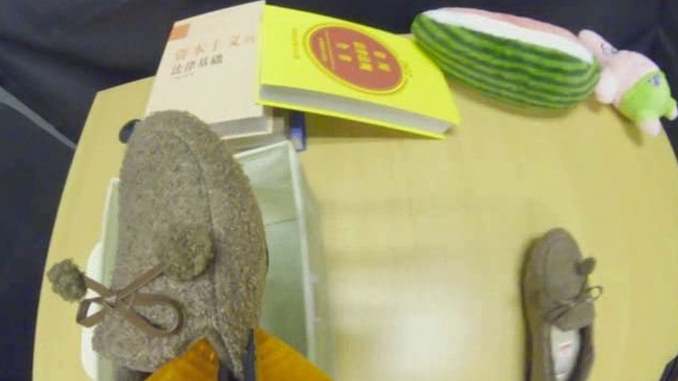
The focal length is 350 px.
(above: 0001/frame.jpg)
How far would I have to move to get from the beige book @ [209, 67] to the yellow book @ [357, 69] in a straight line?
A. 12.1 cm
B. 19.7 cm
B
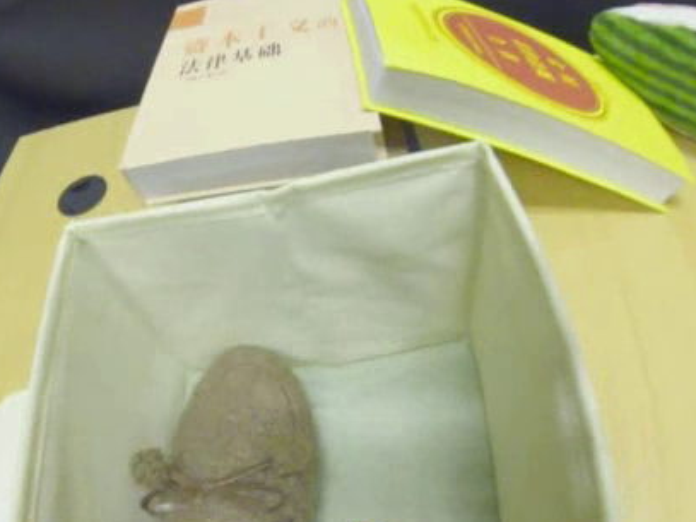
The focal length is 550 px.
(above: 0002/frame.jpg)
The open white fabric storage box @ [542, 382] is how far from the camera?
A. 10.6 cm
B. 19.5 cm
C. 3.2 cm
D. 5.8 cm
B
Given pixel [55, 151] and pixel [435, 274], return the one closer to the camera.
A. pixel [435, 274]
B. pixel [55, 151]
A
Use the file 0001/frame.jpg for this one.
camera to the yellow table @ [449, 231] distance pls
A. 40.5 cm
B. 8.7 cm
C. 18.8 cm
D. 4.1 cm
A
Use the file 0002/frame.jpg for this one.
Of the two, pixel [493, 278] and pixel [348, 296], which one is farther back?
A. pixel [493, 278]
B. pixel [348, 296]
B
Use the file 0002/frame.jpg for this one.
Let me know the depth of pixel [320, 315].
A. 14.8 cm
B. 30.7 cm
B
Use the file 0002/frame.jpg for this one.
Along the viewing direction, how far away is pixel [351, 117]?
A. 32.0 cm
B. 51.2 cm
A
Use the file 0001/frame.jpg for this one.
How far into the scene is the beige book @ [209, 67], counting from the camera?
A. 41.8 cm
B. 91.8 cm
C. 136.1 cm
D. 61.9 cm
A
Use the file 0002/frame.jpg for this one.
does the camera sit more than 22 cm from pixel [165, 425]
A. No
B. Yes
B
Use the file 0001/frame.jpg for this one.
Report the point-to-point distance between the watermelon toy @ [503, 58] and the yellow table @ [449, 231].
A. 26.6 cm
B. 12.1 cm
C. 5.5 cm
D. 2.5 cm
A
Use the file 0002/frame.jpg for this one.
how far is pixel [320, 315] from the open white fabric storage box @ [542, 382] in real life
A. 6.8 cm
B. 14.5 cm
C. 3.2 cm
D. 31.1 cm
B
